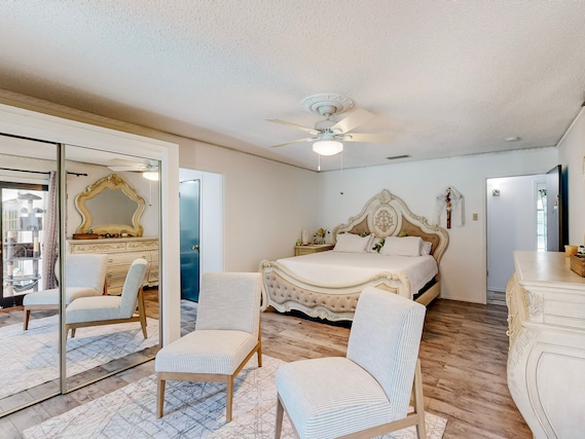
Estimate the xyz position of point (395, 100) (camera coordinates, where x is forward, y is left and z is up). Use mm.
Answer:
(2695, -880, 1027)

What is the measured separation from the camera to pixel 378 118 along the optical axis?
317cm

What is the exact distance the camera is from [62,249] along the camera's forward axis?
7.82 feet

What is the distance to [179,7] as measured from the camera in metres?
1.48

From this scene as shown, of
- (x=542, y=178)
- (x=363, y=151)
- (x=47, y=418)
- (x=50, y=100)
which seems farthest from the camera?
(x=542, y=178)

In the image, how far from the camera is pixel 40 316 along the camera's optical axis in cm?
234

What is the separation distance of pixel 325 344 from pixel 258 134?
250 centimetres

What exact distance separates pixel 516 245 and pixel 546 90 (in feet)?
13.5

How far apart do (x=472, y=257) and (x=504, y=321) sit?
1.15 meters

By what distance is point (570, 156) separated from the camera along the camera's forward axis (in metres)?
3.51

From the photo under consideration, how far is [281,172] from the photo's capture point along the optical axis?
546 centimetres

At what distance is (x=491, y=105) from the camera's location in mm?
2838

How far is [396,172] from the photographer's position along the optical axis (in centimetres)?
568

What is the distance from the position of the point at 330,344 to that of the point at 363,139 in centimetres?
213

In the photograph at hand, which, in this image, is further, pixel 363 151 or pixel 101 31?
pixel 363 151

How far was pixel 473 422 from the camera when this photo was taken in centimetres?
207

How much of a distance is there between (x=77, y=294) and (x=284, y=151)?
3.18m

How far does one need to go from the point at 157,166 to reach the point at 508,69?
2977 millimetres

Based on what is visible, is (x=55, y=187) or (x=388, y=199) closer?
(x=55, y=187)

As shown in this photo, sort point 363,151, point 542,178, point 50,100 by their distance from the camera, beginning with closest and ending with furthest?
point 50,100 → point 363,151 → point 542,178

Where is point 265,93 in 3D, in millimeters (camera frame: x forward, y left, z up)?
(2489, 219, 1022)

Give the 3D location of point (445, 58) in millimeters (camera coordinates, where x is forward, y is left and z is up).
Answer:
(1999, -968, 1025)

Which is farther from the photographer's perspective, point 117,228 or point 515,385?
point 117,228
